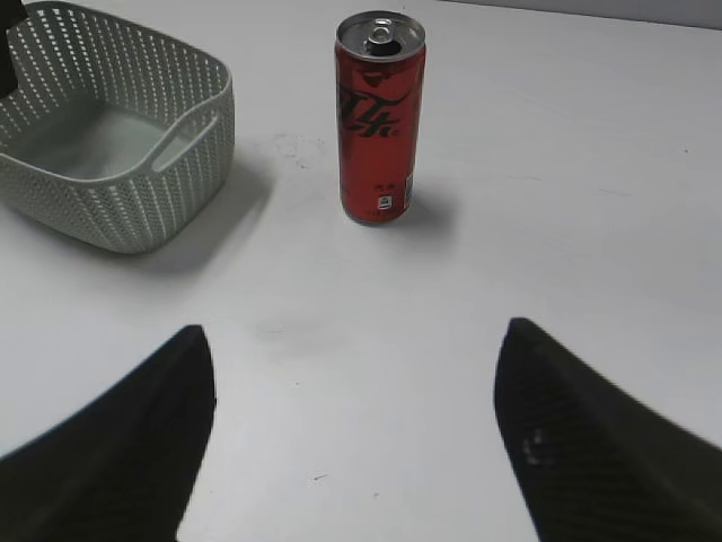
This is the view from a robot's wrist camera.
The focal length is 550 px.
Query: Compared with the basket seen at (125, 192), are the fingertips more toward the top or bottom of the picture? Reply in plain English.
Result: The fingertips are nearer the bottom of the picture than the basket seen at (125, 192).
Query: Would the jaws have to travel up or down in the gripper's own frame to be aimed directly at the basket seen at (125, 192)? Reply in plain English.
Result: Go down.
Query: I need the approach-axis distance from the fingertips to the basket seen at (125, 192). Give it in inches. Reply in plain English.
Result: Approximately 9.3 inches.
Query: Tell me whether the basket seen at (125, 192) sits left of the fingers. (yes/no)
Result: Yes.
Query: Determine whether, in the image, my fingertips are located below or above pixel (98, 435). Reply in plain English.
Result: The fingertips appear above pixel (98, 435) in the image.
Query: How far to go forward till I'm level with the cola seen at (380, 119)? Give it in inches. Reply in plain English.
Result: It's 9.6 inches.
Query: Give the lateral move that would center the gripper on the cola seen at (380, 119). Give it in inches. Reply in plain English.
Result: About 0.7 inches to the right, I think.
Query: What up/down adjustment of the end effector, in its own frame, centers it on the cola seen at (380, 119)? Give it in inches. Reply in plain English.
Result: Jog 0.2 inches up.
